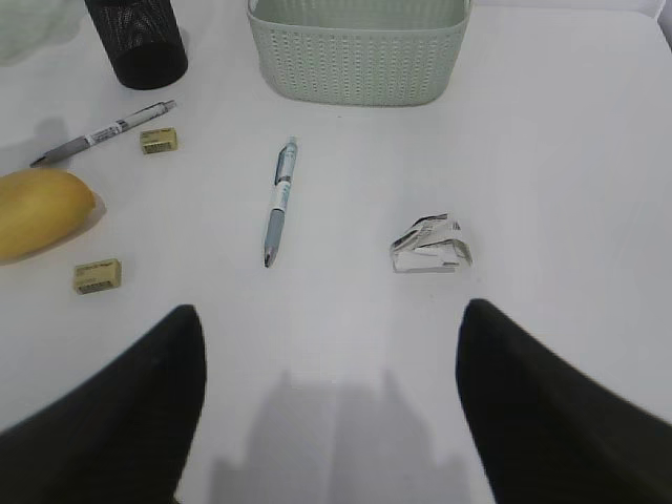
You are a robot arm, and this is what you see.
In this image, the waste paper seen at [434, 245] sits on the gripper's right.
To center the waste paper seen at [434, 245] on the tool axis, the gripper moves 84 mm right and 103 mm down.
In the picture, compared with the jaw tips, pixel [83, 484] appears lower.
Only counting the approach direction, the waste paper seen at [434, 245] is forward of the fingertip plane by 262 mm.
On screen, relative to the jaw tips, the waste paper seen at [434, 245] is higher.
